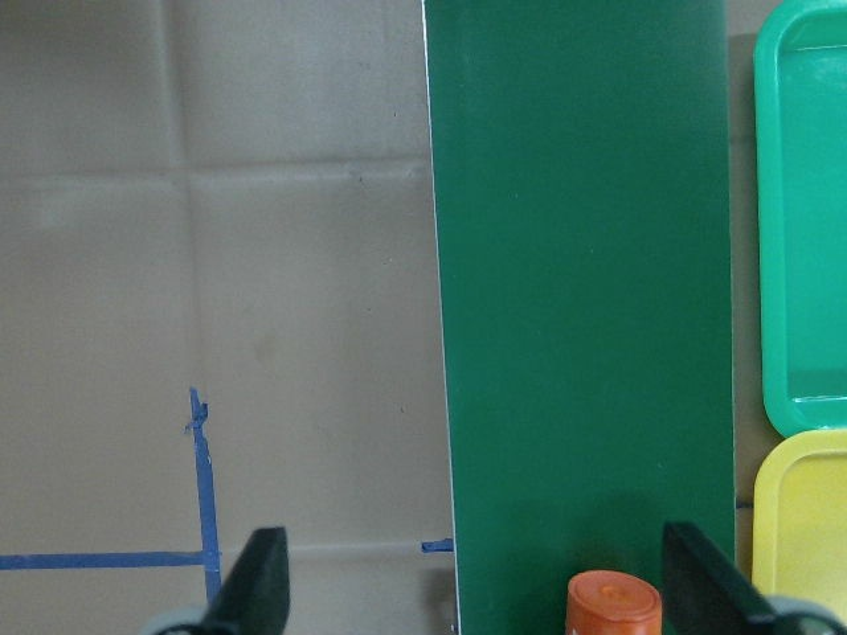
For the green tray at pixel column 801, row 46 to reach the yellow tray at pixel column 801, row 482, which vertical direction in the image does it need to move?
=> Down.
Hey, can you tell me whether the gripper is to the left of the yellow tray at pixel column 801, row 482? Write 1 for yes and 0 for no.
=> 1
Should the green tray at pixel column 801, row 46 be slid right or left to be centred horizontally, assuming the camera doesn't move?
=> Left.
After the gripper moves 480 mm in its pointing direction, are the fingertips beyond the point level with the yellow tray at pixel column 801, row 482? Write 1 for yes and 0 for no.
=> 1
